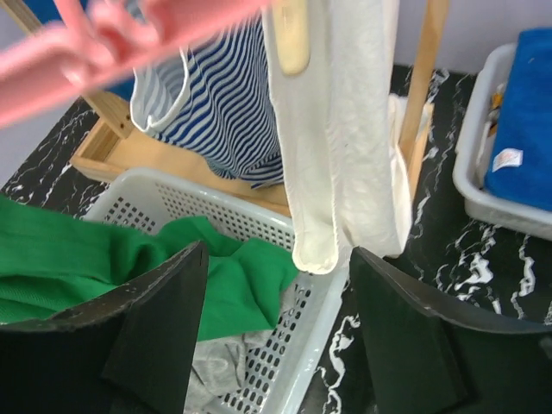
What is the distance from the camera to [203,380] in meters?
0.39

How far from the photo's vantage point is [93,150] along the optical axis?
0.61 m

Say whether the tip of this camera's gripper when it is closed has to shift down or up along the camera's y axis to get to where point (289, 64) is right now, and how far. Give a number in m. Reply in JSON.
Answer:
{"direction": "up", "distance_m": 0.088}

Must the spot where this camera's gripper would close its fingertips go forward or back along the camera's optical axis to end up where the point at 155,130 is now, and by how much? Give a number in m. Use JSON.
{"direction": "forward", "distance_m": 0.099}

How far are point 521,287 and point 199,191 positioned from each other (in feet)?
1.39

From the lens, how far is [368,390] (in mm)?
395

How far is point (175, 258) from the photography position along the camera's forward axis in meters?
0.13

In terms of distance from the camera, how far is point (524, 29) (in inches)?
19.15

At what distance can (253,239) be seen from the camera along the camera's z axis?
0.44 meters

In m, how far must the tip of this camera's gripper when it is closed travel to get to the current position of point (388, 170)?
0.14

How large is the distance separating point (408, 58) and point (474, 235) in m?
0.35

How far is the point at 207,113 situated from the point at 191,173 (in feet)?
1.03

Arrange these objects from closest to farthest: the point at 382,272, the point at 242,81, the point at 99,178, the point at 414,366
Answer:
the point at 414,366, the point at 382,272, the point at 242,81, the point at 99,178

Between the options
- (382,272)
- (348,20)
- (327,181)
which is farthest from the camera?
(327,181)

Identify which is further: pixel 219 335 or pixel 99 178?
pixel 99 178

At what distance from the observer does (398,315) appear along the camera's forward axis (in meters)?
0.09

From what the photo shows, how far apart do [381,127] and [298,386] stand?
0.24 meters

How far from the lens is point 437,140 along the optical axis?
1.758ft

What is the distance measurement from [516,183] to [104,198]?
19.97 inches

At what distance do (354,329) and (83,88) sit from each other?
1.347 feet

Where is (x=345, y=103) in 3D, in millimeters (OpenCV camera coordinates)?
(38, -61, 191)

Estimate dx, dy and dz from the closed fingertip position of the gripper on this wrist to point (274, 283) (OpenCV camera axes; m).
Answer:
(-0.004, 0.070, 0.268)

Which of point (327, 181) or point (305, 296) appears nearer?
point (327, 181)

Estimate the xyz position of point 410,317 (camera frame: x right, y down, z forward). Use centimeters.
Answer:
(3.3, 2.6, 8.3)

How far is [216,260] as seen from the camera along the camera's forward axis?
40.5 cm

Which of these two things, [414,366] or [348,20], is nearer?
[414,366]

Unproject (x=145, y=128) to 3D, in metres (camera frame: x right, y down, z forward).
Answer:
(-0.096, -0.059, 0.242)
